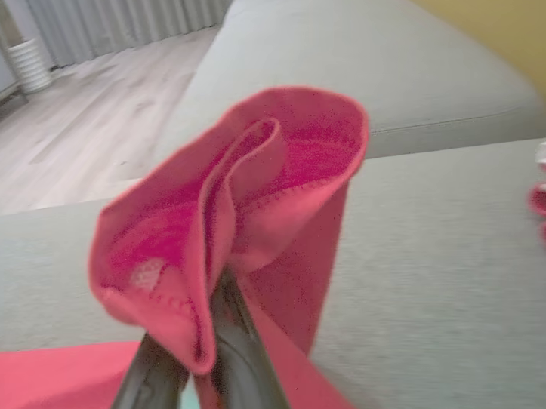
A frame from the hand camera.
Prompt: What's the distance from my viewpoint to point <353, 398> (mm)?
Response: 182 millimetres, roughly.

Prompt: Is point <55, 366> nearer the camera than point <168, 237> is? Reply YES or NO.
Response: NO

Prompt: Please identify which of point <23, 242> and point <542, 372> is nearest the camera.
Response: The closer one is point <542, 372>.

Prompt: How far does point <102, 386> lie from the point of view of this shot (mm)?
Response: 182 millimetres, roughly.

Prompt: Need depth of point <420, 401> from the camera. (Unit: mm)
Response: Close to 180 millimetres.

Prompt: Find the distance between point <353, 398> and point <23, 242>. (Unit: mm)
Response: ~353 millimetres

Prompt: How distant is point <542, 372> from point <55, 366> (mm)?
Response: 259 millimetres

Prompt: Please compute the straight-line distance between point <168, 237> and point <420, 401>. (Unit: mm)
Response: 153 millimetres or so.

